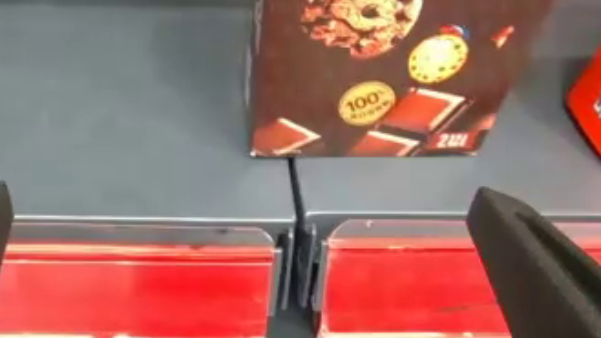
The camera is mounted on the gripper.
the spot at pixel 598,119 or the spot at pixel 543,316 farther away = the spot at pixel 598,119
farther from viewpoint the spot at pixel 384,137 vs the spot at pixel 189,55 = the spot at pixel 189,55
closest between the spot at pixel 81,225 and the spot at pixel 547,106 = the spot at pixel 81,225
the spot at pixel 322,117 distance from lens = 22.1 cm
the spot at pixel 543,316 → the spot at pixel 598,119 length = 17.2 cm
